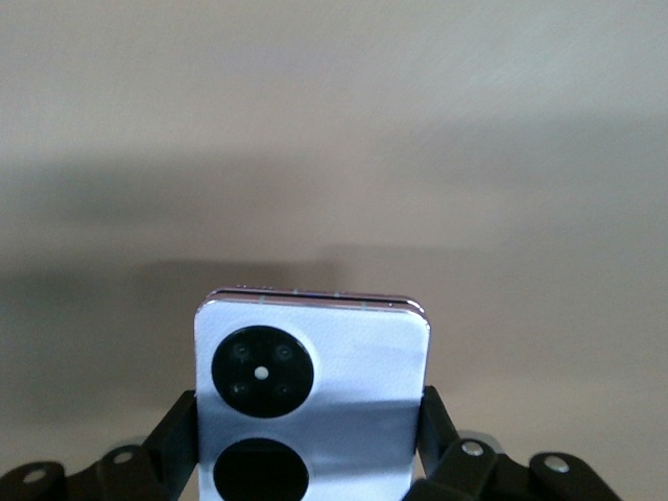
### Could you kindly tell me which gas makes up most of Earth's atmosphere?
Nitrogen.

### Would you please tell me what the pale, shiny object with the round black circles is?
It appears to be a phone, seen from its camera side.

### Is the phone at [314, 401] nearer to the camera than point [246, 231], or the other way round?
The phone at [314, 401]

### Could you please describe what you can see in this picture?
A pale, shiny phone with two round black areas on its back stands between two black gripper fingers at the bottom of the view. Behind it is a plain beige-grey surface with soft, blurry shadows across it.

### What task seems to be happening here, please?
Gripping or holding a phone.

### So how far away from us is point [555, 428] in this picture (mm)?
Approx. 254 millimeters

